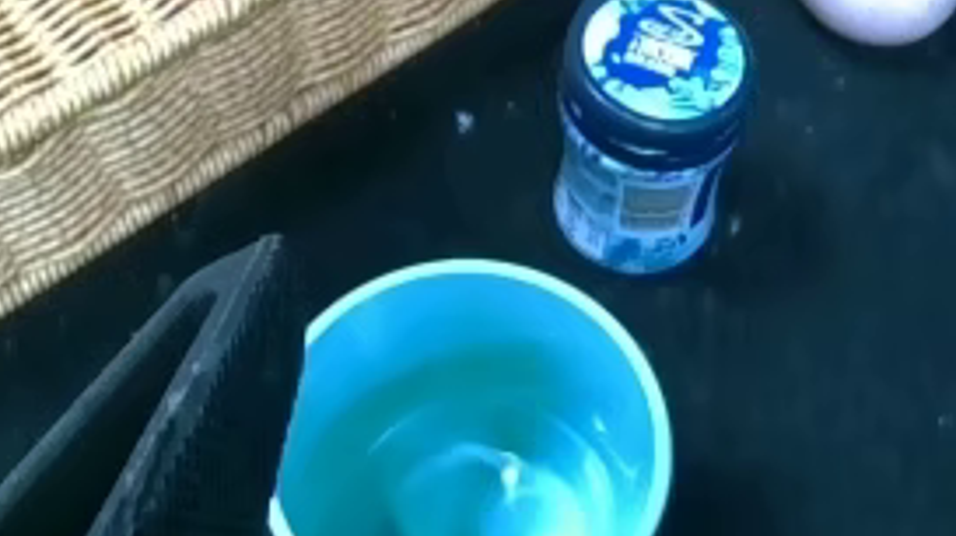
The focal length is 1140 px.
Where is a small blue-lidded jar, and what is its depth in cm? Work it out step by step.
Location: (660, 61)
Edges: (561, 102), (733, 149)
Size in pixels = sqrt((733 - 561)^2 + (149 - 102)^2) = 178 px
Actual size ≈ 4.5 cm
Depth = focal length * actual size / size in pixels = 1140 * 4.5 / 178 = 28.8 cm
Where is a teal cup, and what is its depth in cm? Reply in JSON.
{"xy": [474, 488], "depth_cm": 30.4}
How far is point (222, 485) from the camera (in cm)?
9.6
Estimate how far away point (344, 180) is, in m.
0.35
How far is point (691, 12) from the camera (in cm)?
28.7
